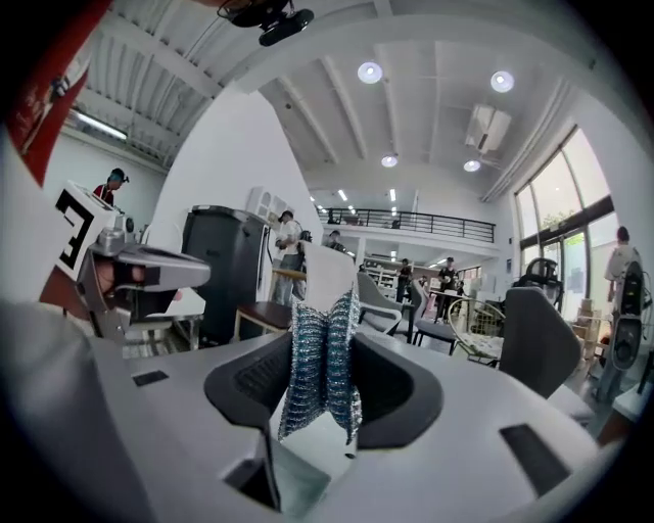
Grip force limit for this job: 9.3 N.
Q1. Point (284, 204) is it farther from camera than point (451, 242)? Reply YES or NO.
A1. NO

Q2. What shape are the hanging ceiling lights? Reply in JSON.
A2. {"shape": "round"}

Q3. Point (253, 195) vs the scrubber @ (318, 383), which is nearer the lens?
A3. the scrubber @ (318, 383)

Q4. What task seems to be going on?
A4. A gripper is holding a shiny blue mesh scrubber, seemingly to move it.

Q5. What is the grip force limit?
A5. 9.3 N

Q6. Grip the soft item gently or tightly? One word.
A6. Gently

